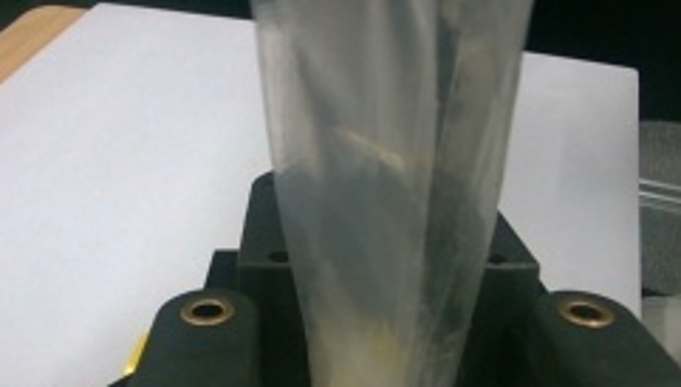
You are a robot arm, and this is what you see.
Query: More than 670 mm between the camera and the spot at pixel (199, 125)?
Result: No
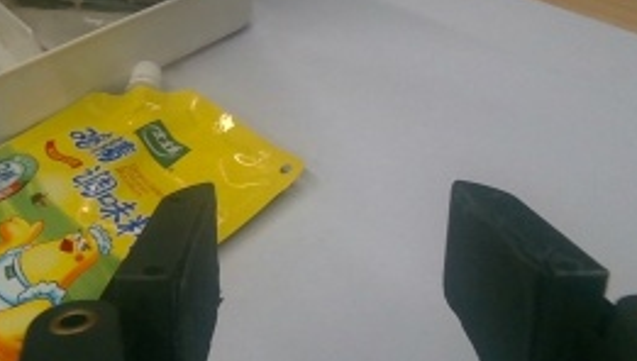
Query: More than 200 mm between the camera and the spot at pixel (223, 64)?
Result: Yes
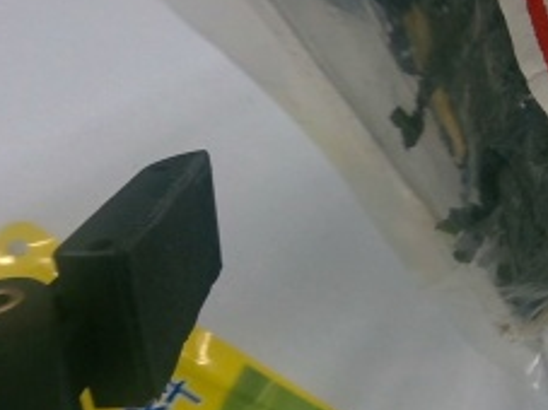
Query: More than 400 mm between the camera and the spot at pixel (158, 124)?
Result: No
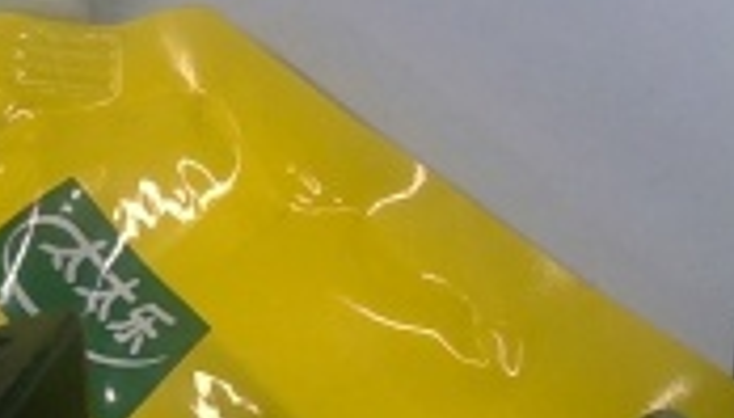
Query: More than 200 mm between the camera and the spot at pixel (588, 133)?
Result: No
